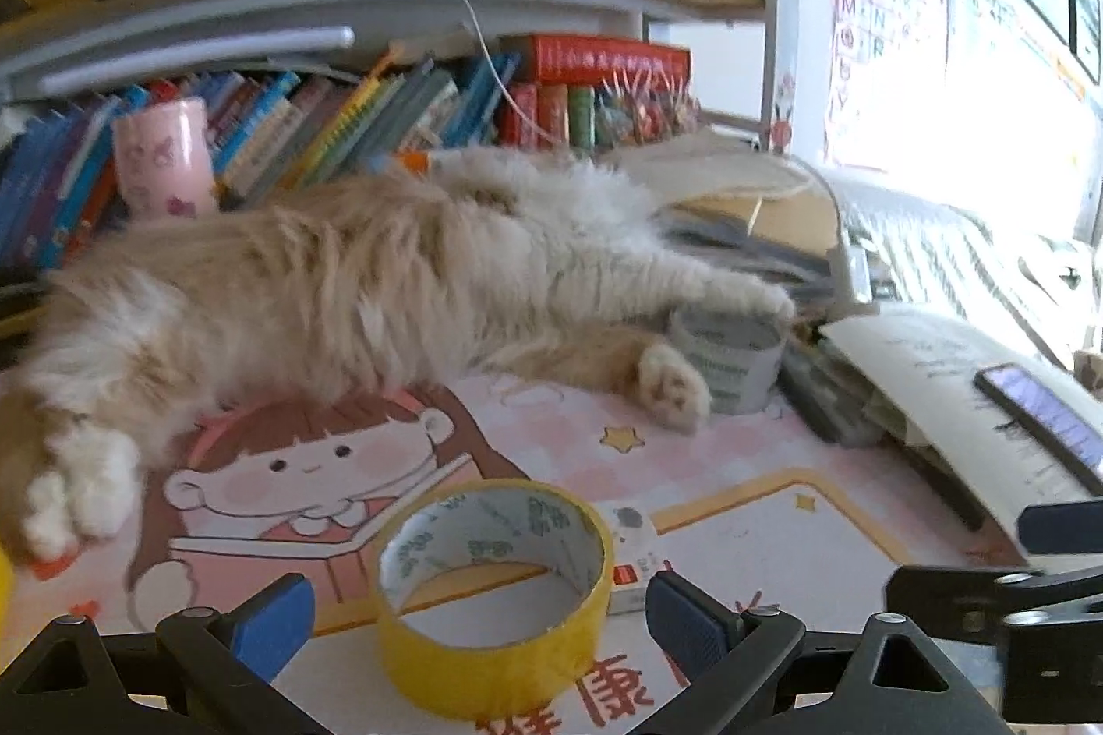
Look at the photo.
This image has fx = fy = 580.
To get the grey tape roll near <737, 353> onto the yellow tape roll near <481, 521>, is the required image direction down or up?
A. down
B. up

A.

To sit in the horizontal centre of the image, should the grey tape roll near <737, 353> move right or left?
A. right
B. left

B.

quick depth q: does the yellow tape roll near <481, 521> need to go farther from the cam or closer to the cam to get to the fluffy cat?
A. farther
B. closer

A.

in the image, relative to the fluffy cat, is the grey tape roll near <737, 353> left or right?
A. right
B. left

A.

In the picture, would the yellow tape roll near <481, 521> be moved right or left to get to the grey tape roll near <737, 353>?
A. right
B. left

A.

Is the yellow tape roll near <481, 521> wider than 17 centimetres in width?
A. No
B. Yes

A.

